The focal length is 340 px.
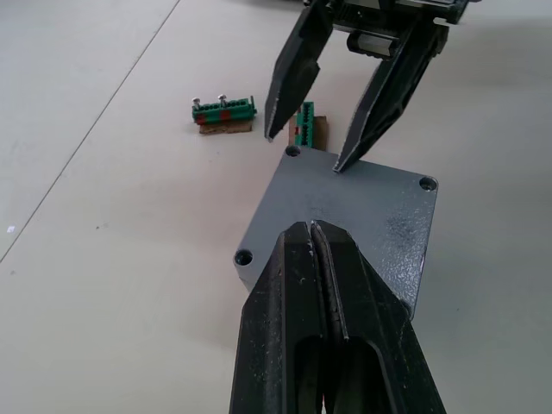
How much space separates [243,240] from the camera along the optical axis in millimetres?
129

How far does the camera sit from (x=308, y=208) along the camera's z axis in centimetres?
13.2

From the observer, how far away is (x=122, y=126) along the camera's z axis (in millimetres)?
245

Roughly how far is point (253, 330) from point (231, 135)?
0.602 feet

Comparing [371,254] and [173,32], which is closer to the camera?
[371,254]

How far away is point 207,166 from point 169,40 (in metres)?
0.149

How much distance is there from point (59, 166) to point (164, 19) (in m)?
0.174

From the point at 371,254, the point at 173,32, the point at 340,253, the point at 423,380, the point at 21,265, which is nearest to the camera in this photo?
the point at 423,380

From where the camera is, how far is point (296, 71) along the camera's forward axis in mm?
150

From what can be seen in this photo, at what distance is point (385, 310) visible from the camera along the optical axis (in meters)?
0.063

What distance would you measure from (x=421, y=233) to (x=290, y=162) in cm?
5.8

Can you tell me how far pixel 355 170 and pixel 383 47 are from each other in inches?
2.32

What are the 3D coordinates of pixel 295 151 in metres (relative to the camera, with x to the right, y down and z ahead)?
(0.009, -0.023, 0.146)

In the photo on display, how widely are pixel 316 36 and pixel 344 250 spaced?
0.117 meters

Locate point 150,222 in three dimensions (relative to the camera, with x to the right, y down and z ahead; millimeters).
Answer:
(-72, 10, 196)

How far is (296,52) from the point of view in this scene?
147mm

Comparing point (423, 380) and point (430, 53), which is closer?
point (423, 380)

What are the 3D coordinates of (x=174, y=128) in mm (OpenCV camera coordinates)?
(-71, -54, 239)

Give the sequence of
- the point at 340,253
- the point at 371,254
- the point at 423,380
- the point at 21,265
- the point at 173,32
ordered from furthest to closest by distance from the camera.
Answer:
the point at 173,32
the point at 21,265
the point at 371,254
the point at 340,253
the point at 423,380

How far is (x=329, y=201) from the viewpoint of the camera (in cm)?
13.3

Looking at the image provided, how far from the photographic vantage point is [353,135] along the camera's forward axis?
13.2cm

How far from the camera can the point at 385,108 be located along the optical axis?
0.131 metres
